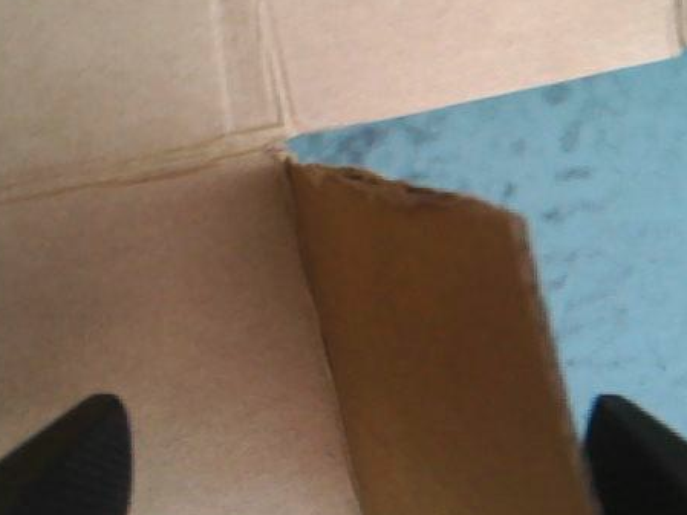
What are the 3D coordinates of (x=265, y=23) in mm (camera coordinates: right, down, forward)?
(-16, -48, 156)

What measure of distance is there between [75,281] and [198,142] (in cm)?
3.6

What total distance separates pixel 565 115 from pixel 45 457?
14.3 centimetres

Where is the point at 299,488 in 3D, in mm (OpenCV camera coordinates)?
(-10, 52, 170)

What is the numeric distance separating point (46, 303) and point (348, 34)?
0.083 metres

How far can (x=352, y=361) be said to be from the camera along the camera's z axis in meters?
0.152

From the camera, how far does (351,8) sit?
16.2cm

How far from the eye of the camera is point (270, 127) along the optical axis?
158mm

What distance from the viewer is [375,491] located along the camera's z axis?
16.2 centimetres

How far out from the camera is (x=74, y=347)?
148 millimetres

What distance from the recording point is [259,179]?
15.9cm

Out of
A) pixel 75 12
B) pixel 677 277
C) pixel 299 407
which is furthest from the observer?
pixel 677 277

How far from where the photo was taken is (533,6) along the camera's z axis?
0.180 meters

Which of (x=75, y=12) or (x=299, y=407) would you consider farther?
(x=299, y=407)

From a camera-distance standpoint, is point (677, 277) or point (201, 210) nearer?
point (201, 210)

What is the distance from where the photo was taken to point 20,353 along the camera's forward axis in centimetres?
14.4

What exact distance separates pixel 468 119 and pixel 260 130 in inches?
1.98

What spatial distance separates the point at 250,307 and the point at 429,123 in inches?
2.31

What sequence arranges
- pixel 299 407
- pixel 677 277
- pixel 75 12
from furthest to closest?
pixel 677 277 > pixel 299 407 > pixel 75 12

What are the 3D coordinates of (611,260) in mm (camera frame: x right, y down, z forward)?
(70, 1, 198)

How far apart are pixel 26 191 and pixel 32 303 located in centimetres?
2.1

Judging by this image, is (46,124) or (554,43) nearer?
(46,124)

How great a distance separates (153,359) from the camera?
15.4 centimetres
